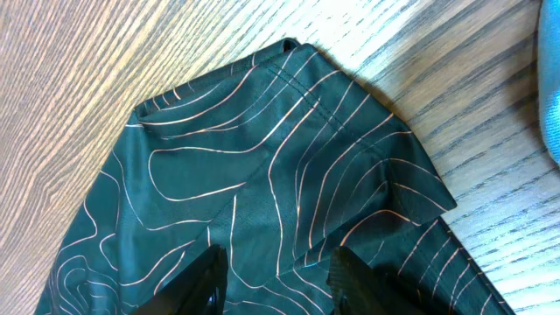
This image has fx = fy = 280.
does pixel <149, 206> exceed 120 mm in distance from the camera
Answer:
yes
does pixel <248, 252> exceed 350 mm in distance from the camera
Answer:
no
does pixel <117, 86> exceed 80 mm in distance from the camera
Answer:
yes
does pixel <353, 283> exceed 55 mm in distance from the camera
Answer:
yes
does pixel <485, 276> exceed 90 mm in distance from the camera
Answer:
yes
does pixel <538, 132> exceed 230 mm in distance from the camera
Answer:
no
